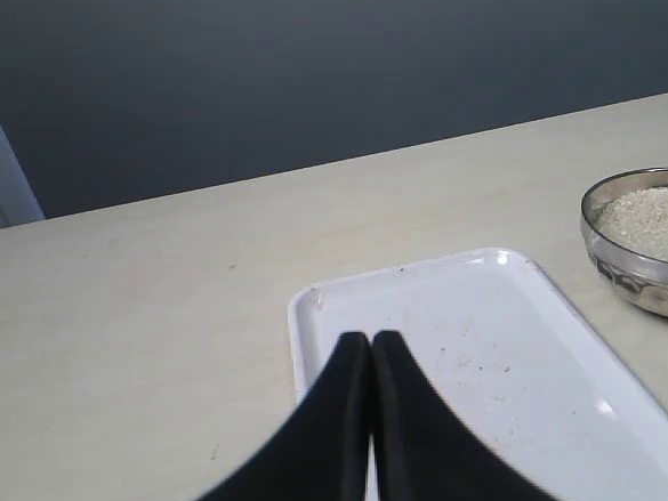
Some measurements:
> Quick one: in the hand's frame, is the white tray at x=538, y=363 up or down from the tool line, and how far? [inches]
down 5.8 inches
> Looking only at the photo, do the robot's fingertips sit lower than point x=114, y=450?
no
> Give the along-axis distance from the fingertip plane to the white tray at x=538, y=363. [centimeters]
21.9 centimeters
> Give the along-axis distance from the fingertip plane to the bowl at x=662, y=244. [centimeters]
29.5 centimeters
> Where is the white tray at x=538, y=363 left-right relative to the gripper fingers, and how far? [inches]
right 4.5 inches
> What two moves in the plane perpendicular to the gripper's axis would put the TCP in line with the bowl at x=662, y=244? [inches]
right 8.8 inches / down 3.6 inches
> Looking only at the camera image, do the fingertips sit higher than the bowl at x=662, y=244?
no
